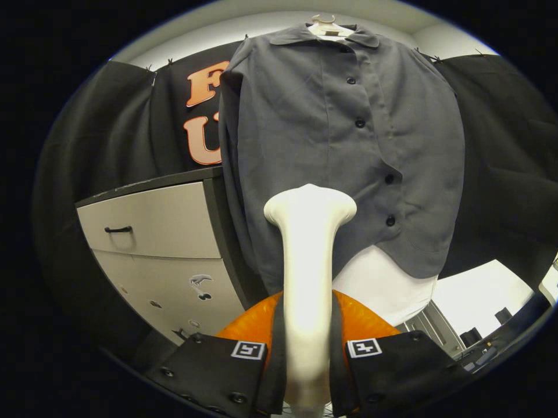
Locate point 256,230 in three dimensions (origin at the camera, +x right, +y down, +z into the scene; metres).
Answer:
(-0.035, 0.037, 0.291)

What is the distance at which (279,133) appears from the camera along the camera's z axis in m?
0.27

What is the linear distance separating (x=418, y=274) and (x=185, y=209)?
0.47m

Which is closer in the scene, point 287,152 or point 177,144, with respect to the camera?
point 287,152

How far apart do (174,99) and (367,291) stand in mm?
1409

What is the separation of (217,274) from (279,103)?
1.230 ft

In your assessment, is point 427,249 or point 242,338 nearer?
point 242,338

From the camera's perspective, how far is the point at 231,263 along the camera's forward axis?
34.3cm

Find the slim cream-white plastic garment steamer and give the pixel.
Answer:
(308,261)

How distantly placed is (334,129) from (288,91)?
10.9 centimetres

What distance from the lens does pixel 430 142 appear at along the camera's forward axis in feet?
0.75

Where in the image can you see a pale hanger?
[326,26]

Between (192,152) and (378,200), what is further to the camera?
(192,152)

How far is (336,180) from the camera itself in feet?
0.86

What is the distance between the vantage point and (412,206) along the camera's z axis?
0.26 metres

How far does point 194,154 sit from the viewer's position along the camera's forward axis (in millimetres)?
963

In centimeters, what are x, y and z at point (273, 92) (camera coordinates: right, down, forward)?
(-1.8, -21.9, 25.8)

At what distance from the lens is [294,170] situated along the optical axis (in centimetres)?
27.4

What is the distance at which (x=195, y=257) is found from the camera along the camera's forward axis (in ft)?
1.13
